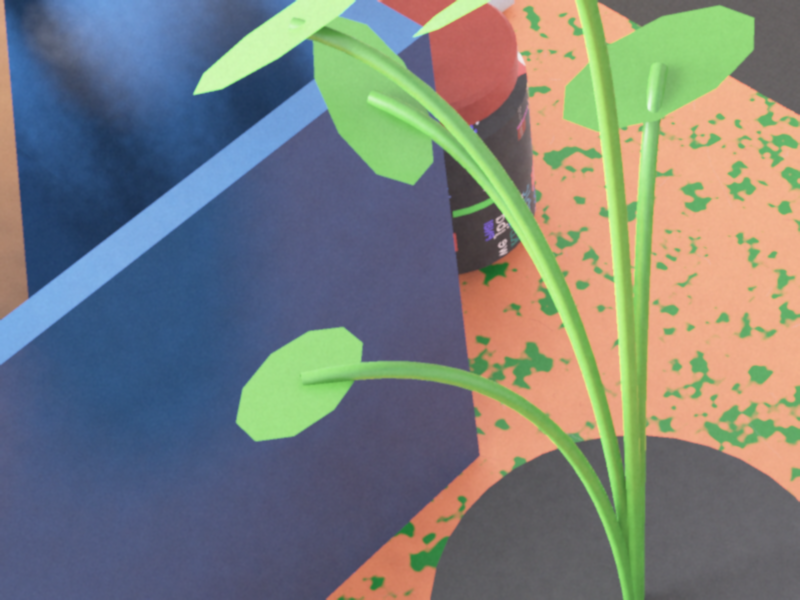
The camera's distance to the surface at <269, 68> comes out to 0.614 m.
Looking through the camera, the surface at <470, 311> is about 0.765 m away.
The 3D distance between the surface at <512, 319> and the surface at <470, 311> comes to 0.018 m.
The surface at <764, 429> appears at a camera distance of 0.712 m.
